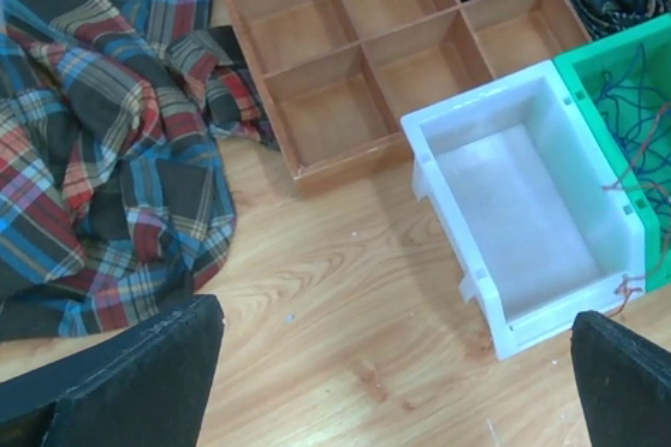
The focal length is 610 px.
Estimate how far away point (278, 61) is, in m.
0.521
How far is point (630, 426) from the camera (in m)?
0.110
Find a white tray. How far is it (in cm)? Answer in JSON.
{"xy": [513, 173], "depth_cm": 50.3}
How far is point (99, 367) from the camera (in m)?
0.096
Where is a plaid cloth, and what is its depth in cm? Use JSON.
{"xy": [9, 201], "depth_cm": 42.7}
